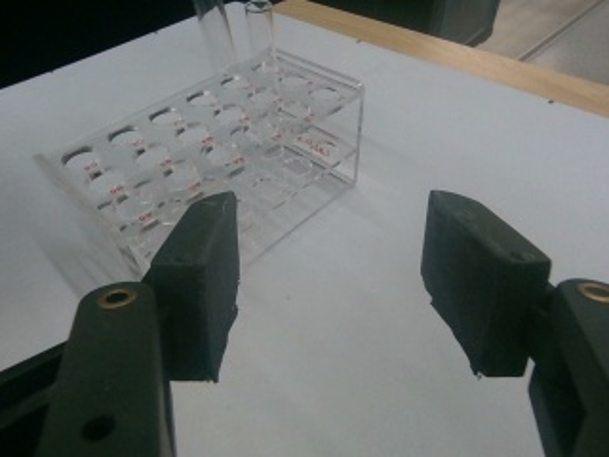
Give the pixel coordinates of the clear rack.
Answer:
[223,162]

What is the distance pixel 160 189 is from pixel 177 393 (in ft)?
0.304

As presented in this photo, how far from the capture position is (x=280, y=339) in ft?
0.668

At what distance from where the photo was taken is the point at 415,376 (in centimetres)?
18.9

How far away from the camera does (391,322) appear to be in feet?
0.683

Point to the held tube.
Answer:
(214, 23)

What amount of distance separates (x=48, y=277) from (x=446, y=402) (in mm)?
222

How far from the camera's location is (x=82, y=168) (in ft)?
0.628

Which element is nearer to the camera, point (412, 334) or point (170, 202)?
point (170, 202)

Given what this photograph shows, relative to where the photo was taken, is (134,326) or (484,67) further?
(484,67)

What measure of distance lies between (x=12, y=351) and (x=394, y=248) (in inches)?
8.20

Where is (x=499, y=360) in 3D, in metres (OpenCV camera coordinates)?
(0.039, 0.026, 0.082)

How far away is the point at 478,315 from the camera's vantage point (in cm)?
8.3

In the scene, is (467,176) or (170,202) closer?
(170,202)

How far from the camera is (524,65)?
429mm

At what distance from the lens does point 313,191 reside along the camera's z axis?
0.898ft

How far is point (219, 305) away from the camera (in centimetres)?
8.6

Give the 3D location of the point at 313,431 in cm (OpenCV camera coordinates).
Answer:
(0.4, 8.6, 17.4)

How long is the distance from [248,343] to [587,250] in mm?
197
